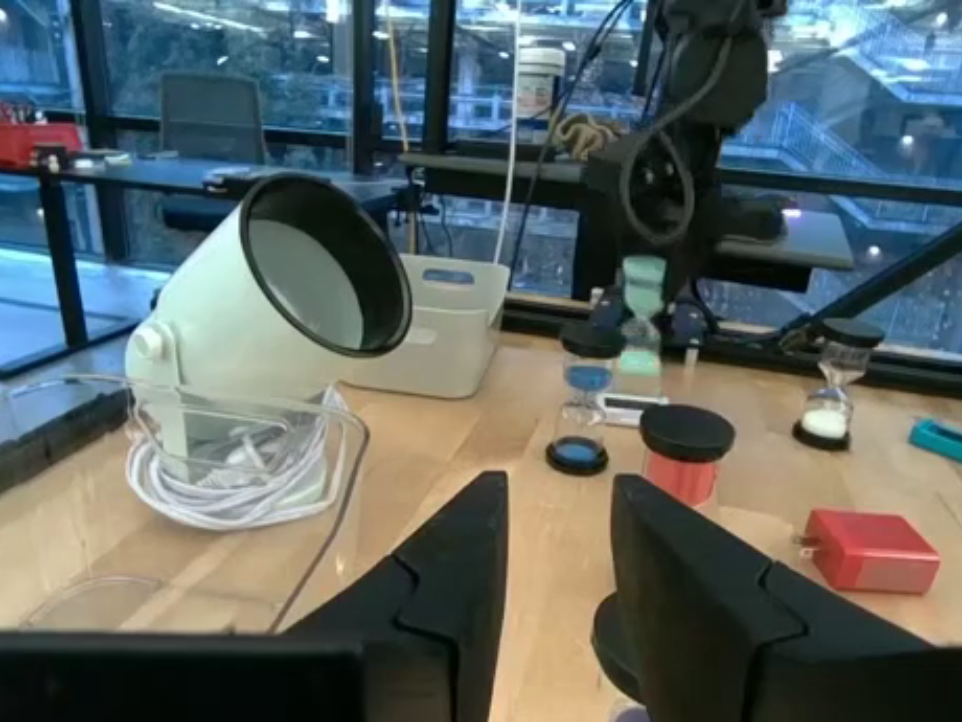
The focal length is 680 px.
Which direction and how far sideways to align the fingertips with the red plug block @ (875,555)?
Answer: It's 20.0 cm to the right.
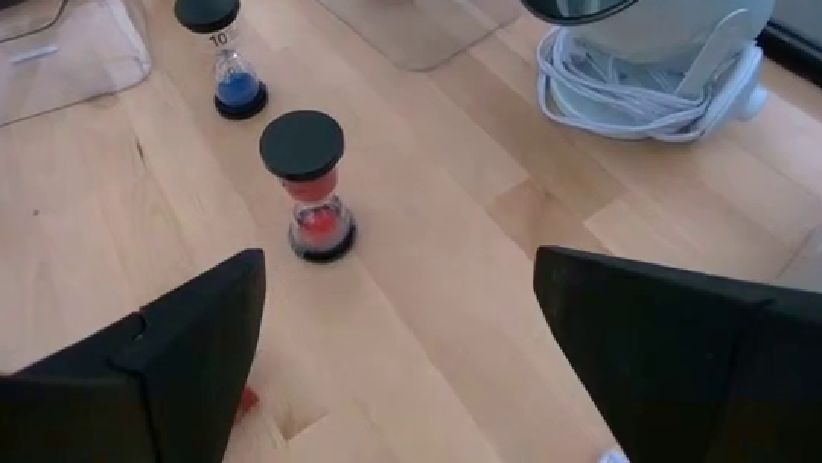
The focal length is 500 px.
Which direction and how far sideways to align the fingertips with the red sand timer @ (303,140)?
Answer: It's 4.2 cm to the left.
